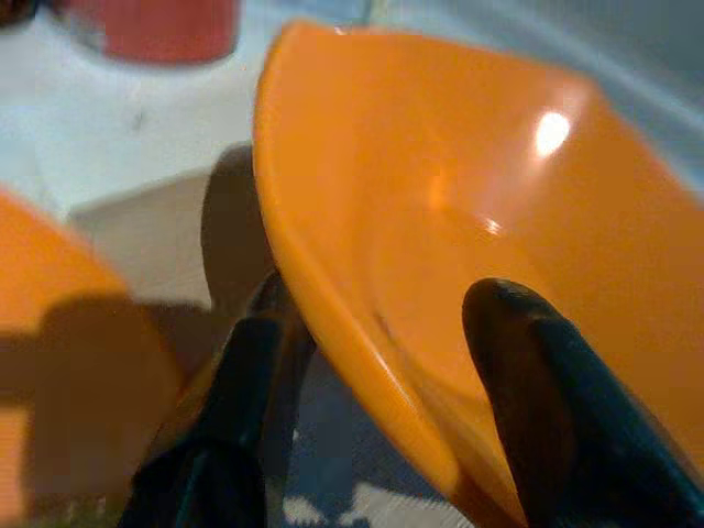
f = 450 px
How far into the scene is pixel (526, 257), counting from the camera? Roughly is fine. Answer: 21 centimeters
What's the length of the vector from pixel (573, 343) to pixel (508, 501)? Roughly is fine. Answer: 3 centimeters
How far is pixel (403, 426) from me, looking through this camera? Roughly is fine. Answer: 7 centimeters
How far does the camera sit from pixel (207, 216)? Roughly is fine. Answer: 20 centimeters
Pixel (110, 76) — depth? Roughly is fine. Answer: 25 centimeters
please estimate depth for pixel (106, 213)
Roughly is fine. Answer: 19 centimeters
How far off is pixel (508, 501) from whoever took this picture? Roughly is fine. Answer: 7 centimeters
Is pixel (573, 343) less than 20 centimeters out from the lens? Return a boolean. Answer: true
